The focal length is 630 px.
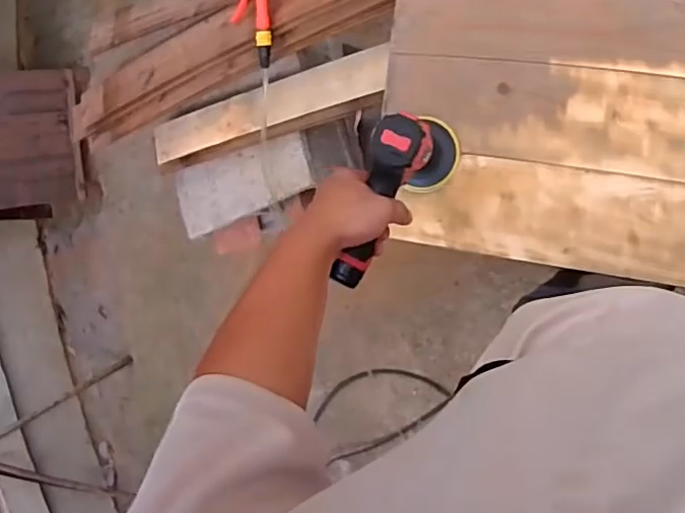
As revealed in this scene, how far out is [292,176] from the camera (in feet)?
3.82

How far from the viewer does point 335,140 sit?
1245 mm

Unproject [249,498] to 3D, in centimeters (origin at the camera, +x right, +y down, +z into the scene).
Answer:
(-6.1, 14.8, 36.2)

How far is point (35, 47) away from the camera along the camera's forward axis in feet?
8.50

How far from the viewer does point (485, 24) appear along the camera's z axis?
723 millimetres

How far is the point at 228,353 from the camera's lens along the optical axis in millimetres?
490

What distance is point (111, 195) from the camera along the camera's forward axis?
87.94 inches

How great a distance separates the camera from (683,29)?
60.3cm

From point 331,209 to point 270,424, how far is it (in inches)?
8.55

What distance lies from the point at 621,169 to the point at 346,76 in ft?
1.71

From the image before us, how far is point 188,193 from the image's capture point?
1.31 meters

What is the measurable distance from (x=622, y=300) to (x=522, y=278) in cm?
92.3

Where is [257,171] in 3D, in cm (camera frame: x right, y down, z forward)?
(-16.5, -16.1, 118.7)

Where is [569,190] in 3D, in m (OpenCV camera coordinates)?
(0.266, -0.077, 0.700)

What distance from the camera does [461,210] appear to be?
77.5 centimetres
